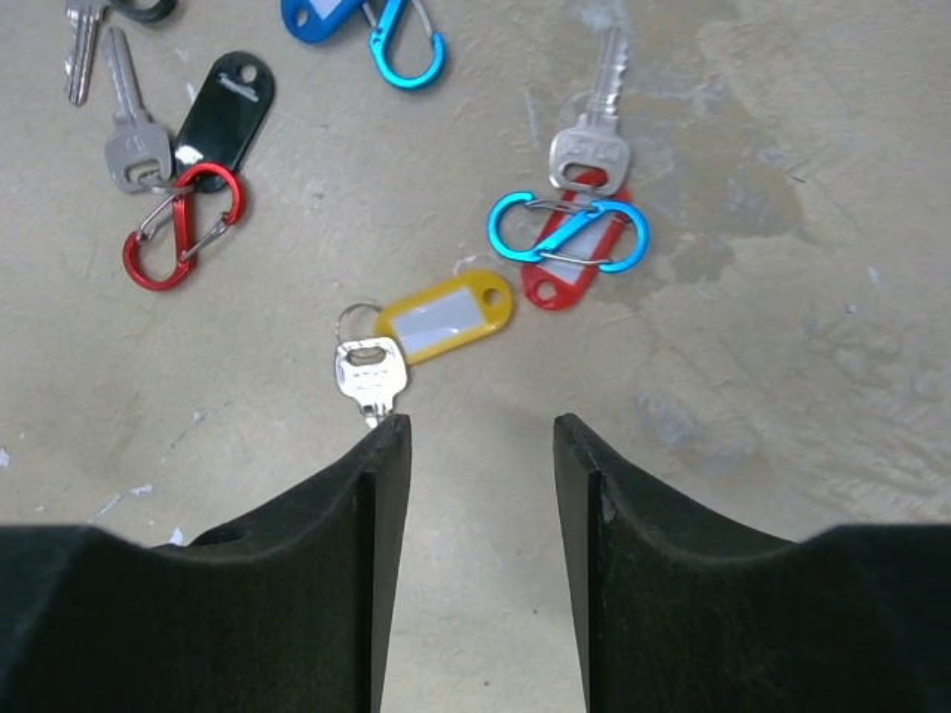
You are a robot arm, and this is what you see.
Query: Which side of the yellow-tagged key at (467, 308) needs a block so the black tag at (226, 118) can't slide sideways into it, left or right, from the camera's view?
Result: left
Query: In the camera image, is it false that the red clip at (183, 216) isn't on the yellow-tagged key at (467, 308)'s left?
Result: yes
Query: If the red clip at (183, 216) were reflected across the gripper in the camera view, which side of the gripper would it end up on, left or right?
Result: right
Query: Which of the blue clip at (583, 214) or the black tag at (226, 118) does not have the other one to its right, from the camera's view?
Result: the blue clip
